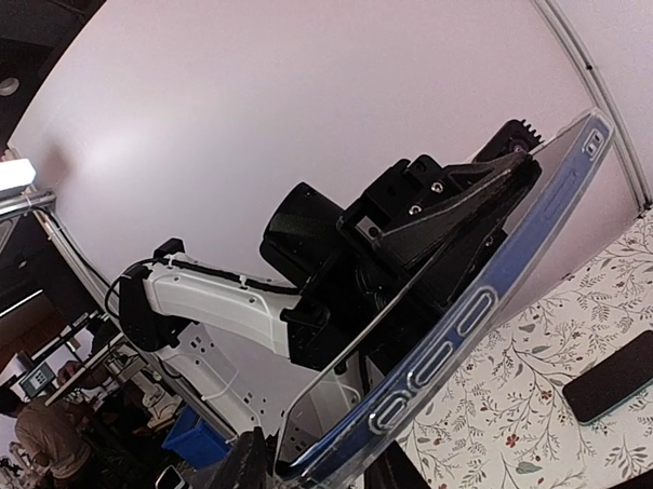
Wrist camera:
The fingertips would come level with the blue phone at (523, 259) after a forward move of 0.8 centimeters.
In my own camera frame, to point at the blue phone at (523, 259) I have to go up.
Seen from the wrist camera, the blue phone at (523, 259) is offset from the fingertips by 5.0 centimeters to the right.
